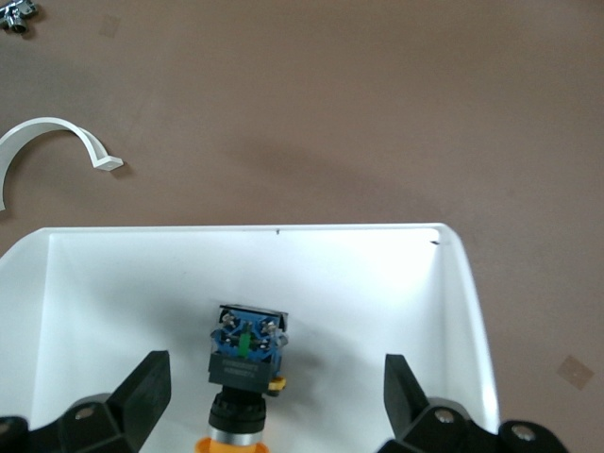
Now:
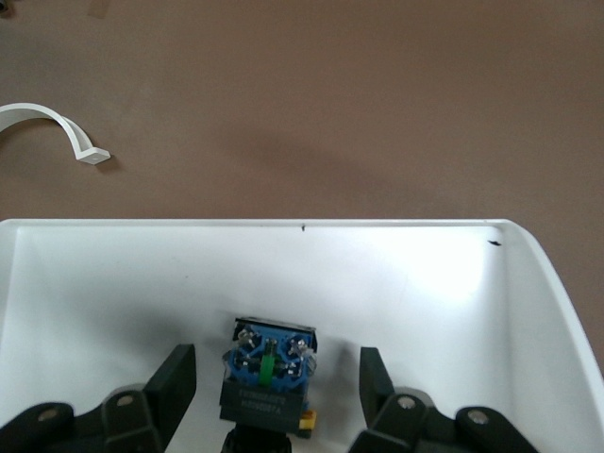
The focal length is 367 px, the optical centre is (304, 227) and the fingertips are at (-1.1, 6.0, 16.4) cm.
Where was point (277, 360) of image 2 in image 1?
[252, 337]
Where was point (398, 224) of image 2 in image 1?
[356, 227]
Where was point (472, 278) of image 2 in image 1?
[416, 272]
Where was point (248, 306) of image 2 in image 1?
[234, 295]
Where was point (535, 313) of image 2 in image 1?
[461, 300]
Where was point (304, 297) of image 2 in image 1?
[279, 288]
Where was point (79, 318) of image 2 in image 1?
[101, 304]
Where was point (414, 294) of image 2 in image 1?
[369, 285]
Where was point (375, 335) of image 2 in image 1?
[336, 319]
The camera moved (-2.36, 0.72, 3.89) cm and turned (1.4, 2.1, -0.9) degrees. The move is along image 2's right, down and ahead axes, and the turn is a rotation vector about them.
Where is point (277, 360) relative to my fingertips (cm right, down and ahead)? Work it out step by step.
Same point in image 1: (252, 337)
Lens distortion: small
Corrected for the turn = (252, 337) rotated by (-1.4, -2.1, 0.9) degrees = (236, 347)
Disparity in x = 236 − 277 = -41 px
Pixels from centre = 236 − 304 = -68 px
Depth = (focal length × move right − pixels from centre × move ahead) ÷ disparity = (367 × (-2.36) − (-68) × 3.89) ÷ (-41) = (-866.12 − (-264.52)) ÷ (-41) = -601.6 ÷ (-41) = 14.7 cm
Right of the camera = (x − centre x) × depth ÷ focal length = (277 − 304) × 14.7 ÷ 367 = -1.1 cm
Down from the camera = (y − centre y) × depth ÷ focal length = (360 − 227) × 14.7 ÷ 367 = 5.3 cm
From the fingertips = (right, down, depth) − fingertips = (-1.1, 5.3, 14.7) − (-1.1, 6.0, 16.4) = (0.0, -0.7, -1.7) cm
If I closed now, would that point be between the fingertips? yes
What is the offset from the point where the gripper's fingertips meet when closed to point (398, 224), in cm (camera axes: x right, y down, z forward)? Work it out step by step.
Same point in image 1: (356, 227)
Lens distortion: small
Corrected for the turn = (356, 227) rotated by (-1.4, -2.1, 0.9) degrees = (342, 237)
Disparity in x = 342 − 398 = -56 px
Pixels from centre = 342 − 304 = 38 px
Depth = (focal length × move right − pixels from centre × move ahead) ÷ disparity = (367 × (-2.36) − 38 × 3.89) ÷ (-56) = (-866.12 − 147.82) ÷ (-56) = -1013.94 ÷ (-56) = 18.1 cm
Right of the camera = (x − centre x) × depth ÷ focal length = (398 − 304) × 18.1 ÷ 367 = 4.6 cm
Down from the camera = (y − centre y) × depth ÷ focal length = (224 − 227) × 18.1 ÷ 367 = -0.1 cm
From the fingertips = (right, down, depth) − fingertips = (4.6, -0.1, 18.1) − (-1.1, 6.0, 16.4) = (5.7, -6.1, 1.7) cm
If I closed now, would that point be between the fingertips? no
